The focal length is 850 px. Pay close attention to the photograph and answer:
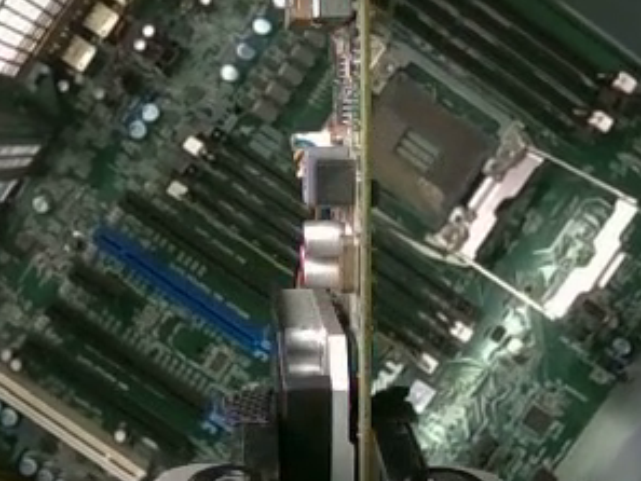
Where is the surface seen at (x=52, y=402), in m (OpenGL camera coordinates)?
(-0.124, -0.074, -0.394)

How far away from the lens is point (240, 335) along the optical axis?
396mm

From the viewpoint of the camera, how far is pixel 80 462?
1.322 ft

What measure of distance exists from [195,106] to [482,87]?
13.5cm

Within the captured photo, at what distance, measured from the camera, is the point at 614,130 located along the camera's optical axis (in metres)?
0.40

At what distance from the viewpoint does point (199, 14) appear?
15.17 inches

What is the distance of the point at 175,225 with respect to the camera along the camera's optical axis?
392 millimetres

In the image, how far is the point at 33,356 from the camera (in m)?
0.40

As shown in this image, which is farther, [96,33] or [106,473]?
[106,473]

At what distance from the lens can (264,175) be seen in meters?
0.39

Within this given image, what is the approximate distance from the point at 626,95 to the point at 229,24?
0.601 feet

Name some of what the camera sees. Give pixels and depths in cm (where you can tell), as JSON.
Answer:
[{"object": "gpu", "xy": [346, 175]}, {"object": "motherboard", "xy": [121, 175], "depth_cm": 39.1}]

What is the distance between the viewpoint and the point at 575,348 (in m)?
0.42

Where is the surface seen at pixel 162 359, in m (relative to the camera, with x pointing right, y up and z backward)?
(-0.074, -0.055, -0.402)

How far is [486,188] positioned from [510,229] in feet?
0.08

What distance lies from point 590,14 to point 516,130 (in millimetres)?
62
